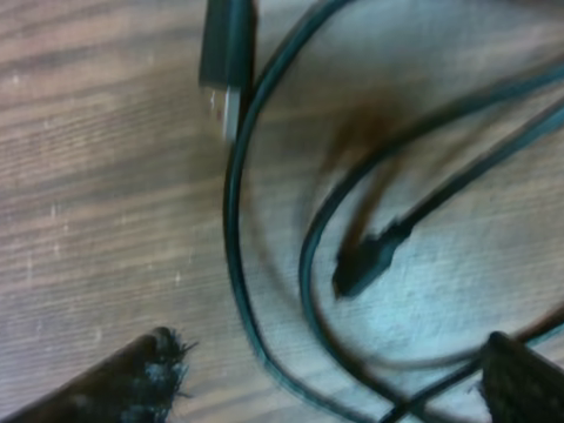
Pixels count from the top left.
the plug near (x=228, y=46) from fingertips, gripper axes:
left: 1.1 inches, up: 2.7 inches, forward: 1.5 inches
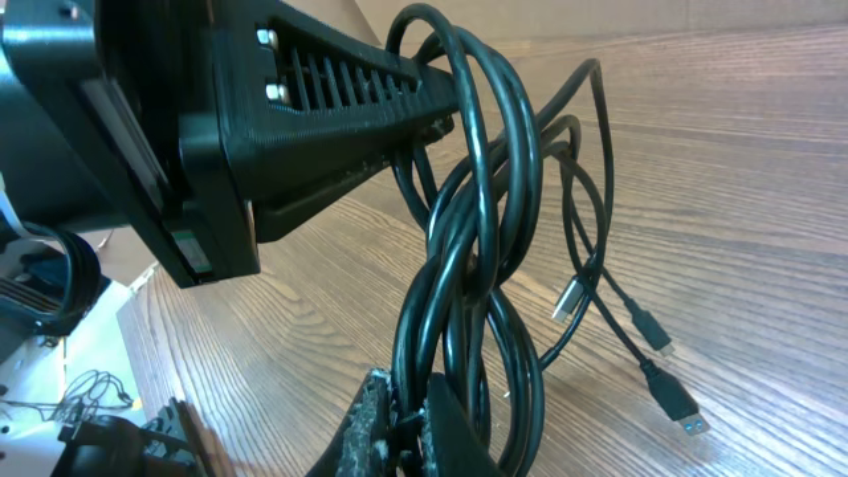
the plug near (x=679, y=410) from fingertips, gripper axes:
right: 6.9 inches, down: 6.2 inches, forward: 5.7 inches
